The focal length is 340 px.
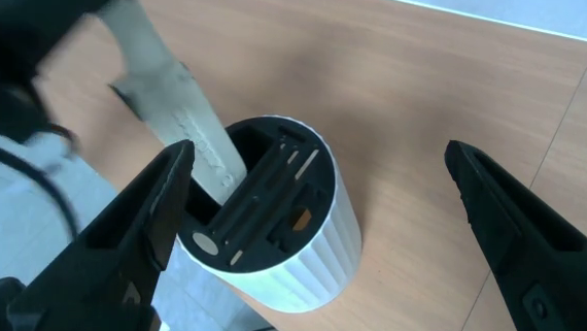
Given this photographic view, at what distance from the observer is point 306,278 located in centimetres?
31.1

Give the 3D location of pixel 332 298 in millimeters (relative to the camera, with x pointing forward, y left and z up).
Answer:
(406, -47, -160)

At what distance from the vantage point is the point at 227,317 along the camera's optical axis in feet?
4.136

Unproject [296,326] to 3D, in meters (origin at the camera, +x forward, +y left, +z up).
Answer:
(0.417, -0.003, -0.197)

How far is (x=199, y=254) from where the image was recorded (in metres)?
0.274

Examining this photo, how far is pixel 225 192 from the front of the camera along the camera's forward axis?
30.4cm

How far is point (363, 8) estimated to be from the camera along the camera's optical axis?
662mm

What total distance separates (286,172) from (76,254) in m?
0.224

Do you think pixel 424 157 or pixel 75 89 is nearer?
pixel 424 157

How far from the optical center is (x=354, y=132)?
0.538m

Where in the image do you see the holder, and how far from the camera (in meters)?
(299, 251), 0.266 meters

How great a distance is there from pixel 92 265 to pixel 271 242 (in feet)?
0.673

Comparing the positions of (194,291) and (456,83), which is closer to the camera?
(456,83)

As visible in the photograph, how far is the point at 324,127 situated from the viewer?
1.820 feet

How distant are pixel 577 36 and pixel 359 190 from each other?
39.0 cm

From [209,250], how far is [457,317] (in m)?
0.291

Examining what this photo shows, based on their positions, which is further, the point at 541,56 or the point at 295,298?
the point at 541,56

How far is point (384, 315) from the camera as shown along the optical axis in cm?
39.5
